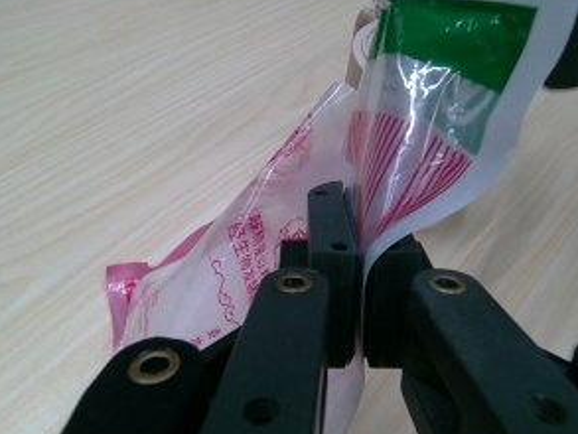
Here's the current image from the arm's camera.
The camera is separated from the spot at pixel 73,231 by 24.3 centimetres.
The z-distance from the camera to the spot at pixel 429,125 is 8.5 centimetres.
The spot at pixel 484,336 sits 6.1 centimetres from the camera.
The depth of the spot at pixel 56,8 is 40.5 centimetres.
The Euclidean distance from the spot at pixel 168,143 to the spot at pixel 73,231 measures 8.4 centimetres.
